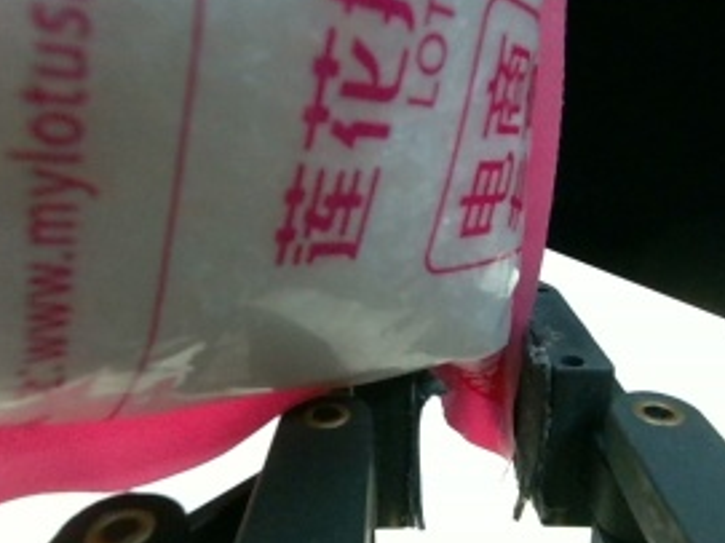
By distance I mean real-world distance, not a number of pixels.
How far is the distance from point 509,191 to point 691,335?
0.693 ft

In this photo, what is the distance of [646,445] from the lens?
63 mm

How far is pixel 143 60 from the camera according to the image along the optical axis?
0.044 metres

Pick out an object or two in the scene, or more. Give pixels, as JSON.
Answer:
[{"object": "clear plastic bag", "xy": [175, 185]}]

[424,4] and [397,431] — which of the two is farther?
[397,431]

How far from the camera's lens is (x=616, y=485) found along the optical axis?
6.9cm

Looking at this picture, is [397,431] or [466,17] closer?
[466,17]

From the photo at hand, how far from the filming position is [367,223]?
0.061 m

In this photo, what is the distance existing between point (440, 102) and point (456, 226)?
1.5 cm

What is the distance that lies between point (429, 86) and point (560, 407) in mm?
44

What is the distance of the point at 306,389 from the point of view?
73 mm

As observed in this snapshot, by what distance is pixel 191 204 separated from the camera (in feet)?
0.170

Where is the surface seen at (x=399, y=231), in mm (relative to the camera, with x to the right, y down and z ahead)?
(4, -4, 63)

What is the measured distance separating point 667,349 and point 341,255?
0.213 m

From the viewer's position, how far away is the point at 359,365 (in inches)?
2.82

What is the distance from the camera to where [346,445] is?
0.067 m

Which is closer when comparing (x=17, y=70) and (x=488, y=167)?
(x=17, y=70)

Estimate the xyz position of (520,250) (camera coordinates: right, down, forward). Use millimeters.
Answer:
(21, -3, 77)
